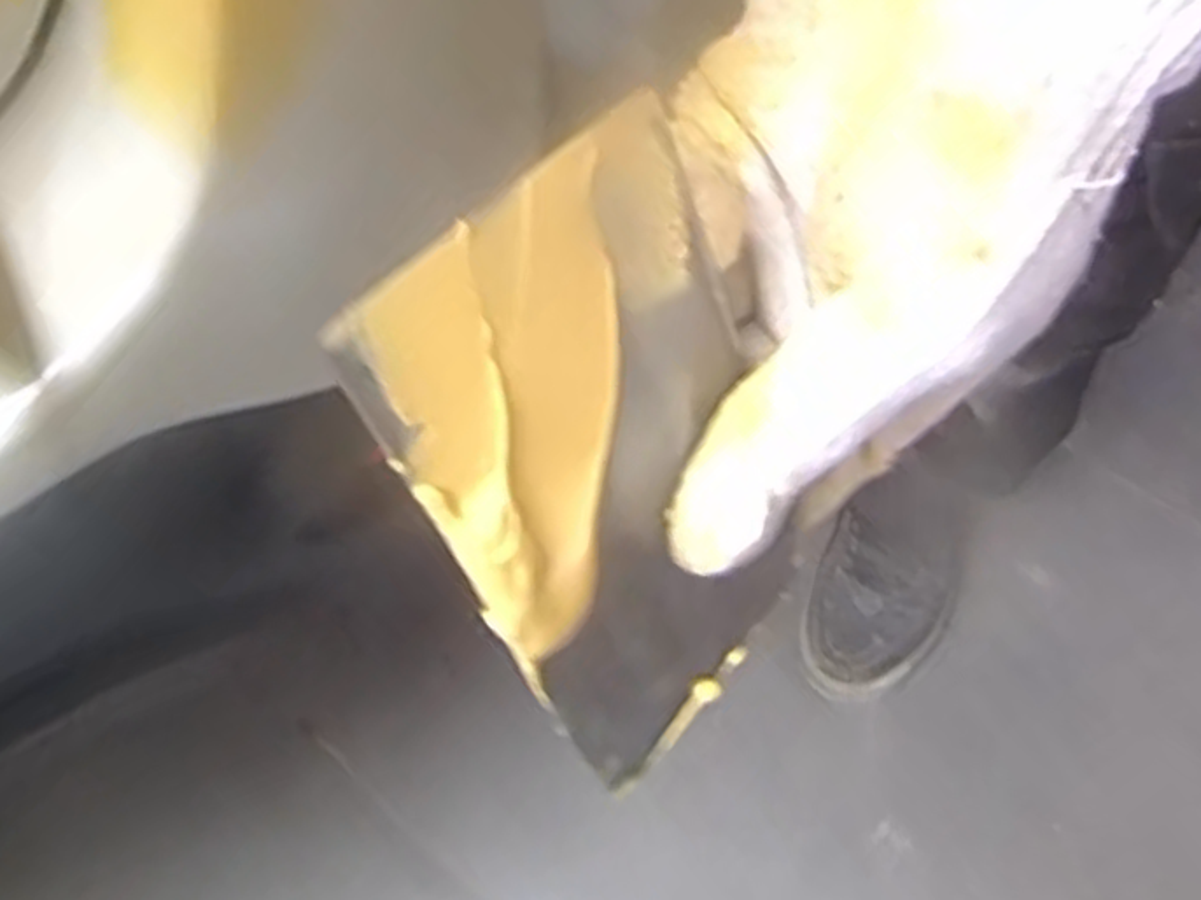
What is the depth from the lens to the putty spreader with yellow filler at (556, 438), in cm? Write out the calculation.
Opposite edges: (472, 215), (744, 658)
True span across the view ≈ 10.2 cm
Span in the image = √((744 − 472)² + (658 − 215)²) = 520 px
Focal length ≈ 1170 px
Distance from the camera = focal length × true span ÷ span in the image = 1170 × 10.2 ÷ 520 = 22.9 cm
